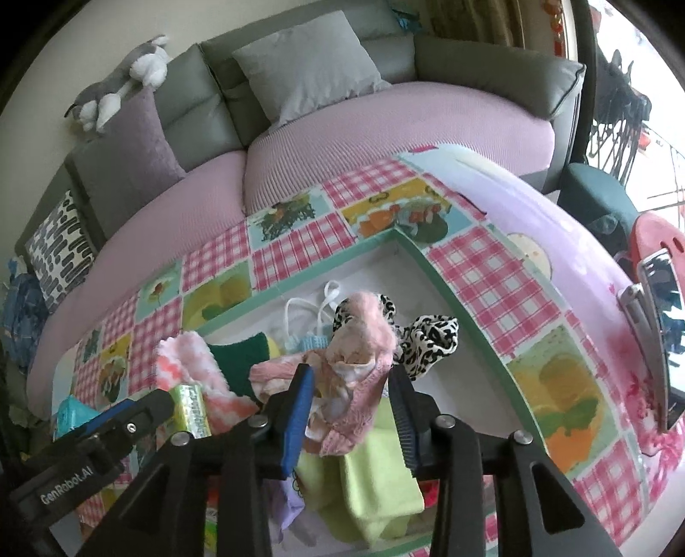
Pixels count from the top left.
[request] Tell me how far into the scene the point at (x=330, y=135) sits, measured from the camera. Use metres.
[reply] 0.521 m.
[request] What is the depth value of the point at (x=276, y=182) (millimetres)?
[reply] 469 mm.
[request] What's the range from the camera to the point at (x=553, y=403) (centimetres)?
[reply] 13.1 cm.
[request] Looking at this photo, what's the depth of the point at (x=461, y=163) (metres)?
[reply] 0.332 m.
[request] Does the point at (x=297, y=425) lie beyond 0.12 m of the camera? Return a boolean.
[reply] False
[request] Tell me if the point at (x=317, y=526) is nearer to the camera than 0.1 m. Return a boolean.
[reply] False
